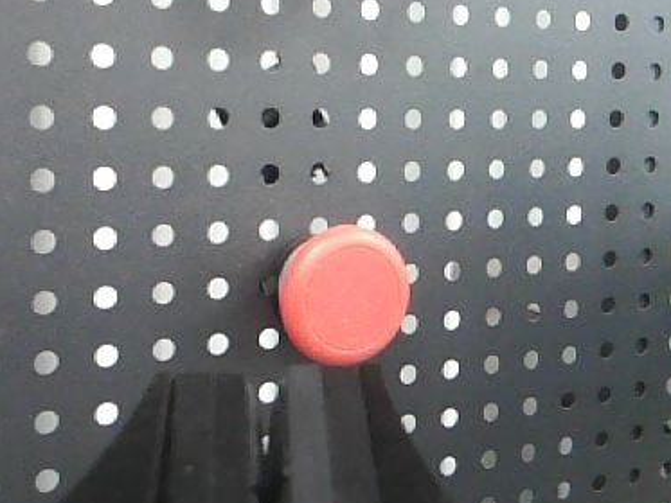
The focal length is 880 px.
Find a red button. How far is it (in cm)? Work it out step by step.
Location: (342, 299)
Opposite edges: (277, 295), (409, 295)
Apparent size = 409 - 277 = 132 px
Physical size ≈ 3.7 cm
Distance from the camera = focal length * physical size / apparent size = 880 * 3.7 / 132 = 24.7 cm
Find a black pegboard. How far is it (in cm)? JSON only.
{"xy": [35, 81], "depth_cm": 22.3}
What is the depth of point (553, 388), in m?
0.306
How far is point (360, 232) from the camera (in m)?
0.240
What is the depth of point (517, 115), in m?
0.282
